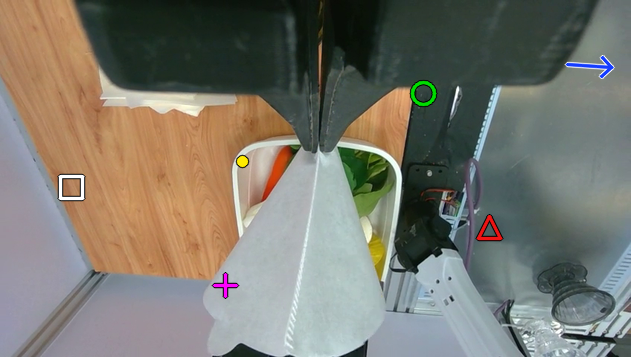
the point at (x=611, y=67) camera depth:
47 cm
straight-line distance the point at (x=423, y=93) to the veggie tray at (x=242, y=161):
31 cm
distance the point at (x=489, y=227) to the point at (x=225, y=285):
62 cm
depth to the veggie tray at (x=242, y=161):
53 cm
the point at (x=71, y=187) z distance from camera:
66 cm
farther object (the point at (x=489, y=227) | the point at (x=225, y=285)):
the point at (x=489, y=227)
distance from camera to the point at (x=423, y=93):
51 cm
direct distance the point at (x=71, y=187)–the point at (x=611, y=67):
99 cm
